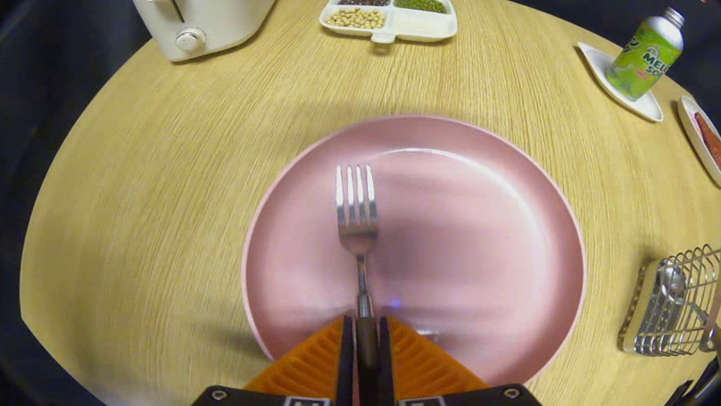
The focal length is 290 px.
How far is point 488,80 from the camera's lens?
24.5 centimetres

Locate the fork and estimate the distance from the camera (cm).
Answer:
(358, 215), 17.9 cm

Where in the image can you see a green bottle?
[646, 58]

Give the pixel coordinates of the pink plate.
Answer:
(485,228)

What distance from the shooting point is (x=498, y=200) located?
0.183 m

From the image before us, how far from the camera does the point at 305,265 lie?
16.9 centimetres

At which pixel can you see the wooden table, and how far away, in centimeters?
(165, 184), 20.7 centimeters

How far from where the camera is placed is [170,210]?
19.8 centimetres

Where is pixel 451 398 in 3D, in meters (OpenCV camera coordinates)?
(0.026, 0.066, 0.064)

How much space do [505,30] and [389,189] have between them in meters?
0.324

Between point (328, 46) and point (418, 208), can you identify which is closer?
point (418, 208)

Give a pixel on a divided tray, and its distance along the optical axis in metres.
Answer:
(389, 15), 0.270 metres

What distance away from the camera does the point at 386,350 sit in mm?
108

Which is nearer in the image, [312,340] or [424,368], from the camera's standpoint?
[424,368]

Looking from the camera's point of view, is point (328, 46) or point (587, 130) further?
point (328, 46)

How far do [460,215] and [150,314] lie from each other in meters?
0.244

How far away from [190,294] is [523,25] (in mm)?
533

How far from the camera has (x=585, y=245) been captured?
0.177 m

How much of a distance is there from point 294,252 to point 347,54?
22.7cm

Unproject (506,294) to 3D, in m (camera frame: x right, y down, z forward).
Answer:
(0.092, 0.066, 0.160)

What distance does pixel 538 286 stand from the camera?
6.20 inches

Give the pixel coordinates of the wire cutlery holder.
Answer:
(681, 303)

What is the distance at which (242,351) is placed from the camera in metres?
0.157
